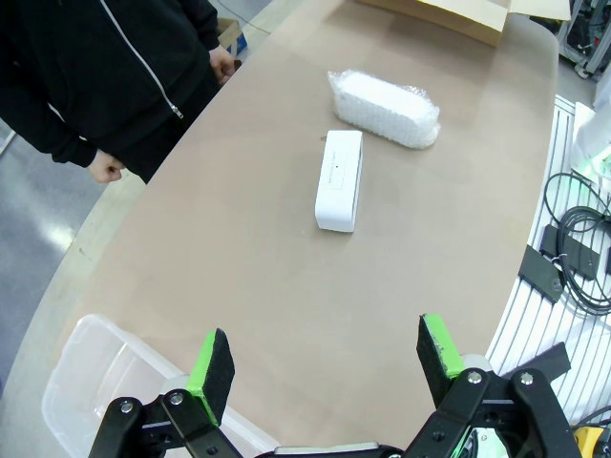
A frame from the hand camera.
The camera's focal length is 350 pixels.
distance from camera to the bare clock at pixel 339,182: 43.7 cm.
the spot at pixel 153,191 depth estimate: 55.5 cm.
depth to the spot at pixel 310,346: 44.1 cm.
